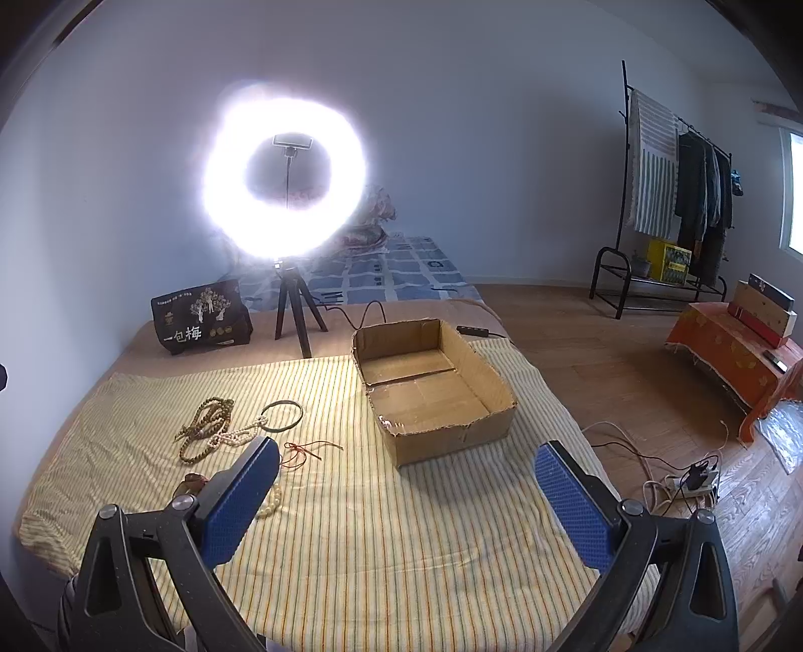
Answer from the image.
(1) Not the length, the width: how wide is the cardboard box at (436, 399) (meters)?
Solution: 0.185 m
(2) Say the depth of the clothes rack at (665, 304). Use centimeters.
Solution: 178.5 cm
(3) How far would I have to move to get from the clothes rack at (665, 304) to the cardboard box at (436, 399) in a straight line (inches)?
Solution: 97.0 in
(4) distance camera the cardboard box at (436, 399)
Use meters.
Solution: 0.465 m
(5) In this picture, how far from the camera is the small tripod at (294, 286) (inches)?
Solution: 22.2 in
